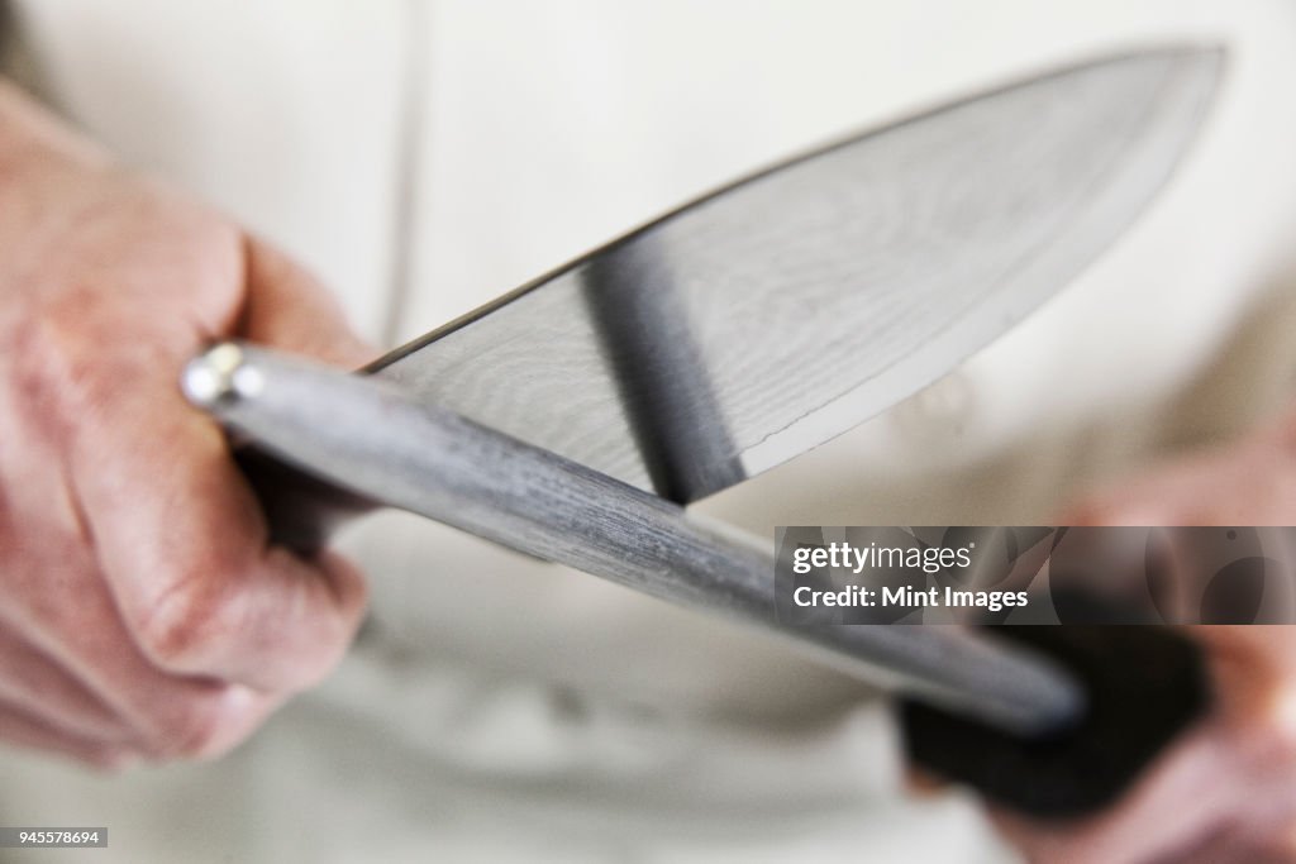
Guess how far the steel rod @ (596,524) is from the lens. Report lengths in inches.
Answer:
I'd say 10.6 inches.
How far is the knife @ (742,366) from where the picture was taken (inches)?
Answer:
The knife @ (742,366) sits about 11.3 inches away.
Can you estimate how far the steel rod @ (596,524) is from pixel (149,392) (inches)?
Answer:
Straight line: 4.1 inches.
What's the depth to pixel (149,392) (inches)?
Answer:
Its depth is about 11.9 inches.
